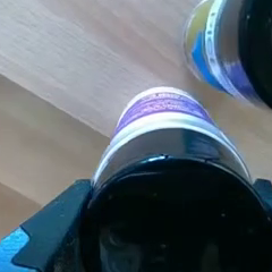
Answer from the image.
Depth reading at point (x=231, y=201)?
Answer: About 0.079m
how far is point (x=121, y=15) from point (x=222, y=256) in real life
Answer: About 0.131m
Looking at this photo, what's the depth of point (x=255, y=162)?
Answer: About 0.195m
From where this photo was taken, how far away is point (x=121, y=15)?
Answer: About 0.177m
At what distance from the camera does point (x=222, y=256) appear?
Answer: About 0.082m
